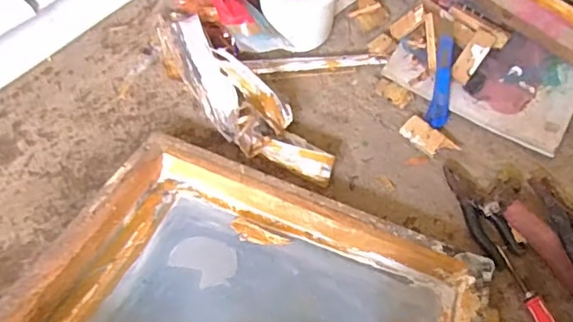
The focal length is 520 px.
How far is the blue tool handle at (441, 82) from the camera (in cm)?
76.9
